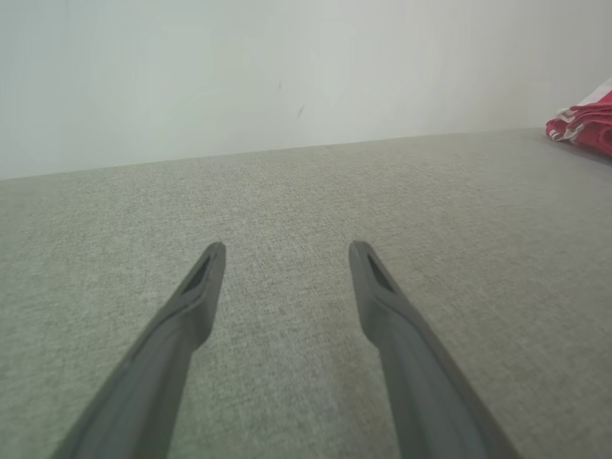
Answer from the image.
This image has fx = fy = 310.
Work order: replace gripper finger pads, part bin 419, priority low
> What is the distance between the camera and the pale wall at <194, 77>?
384 mm
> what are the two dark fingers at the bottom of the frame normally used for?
gripping and picking up objects
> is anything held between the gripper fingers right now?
no, nothing between them
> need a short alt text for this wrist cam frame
Two dark gripper fingers over a mostly bare grey surface, with a red and white item at the right edge.
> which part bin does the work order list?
bin 419
